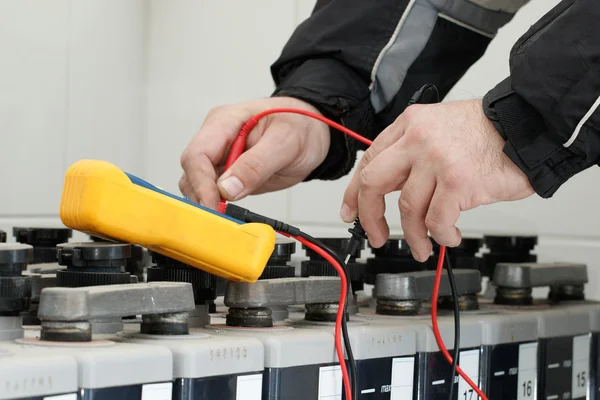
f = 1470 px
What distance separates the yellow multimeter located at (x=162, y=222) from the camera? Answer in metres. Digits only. 1.22
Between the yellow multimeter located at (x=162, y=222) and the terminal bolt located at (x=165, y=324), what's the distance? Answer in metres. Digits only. 0.09
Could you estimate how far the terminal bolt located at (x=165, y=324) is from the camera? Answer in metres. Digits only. 1.19
